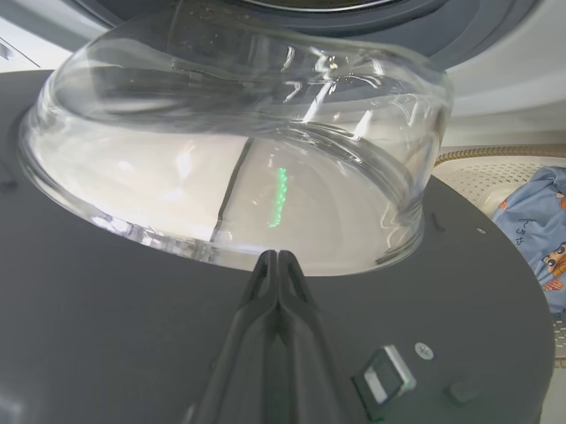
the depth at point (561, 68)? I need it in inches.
7.5 in
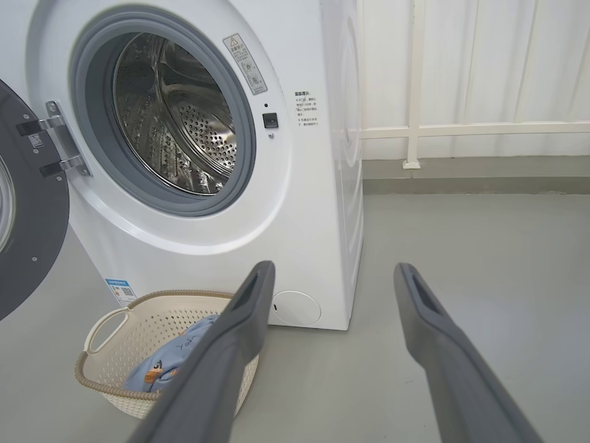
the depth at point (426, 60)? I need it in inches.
42.9 in
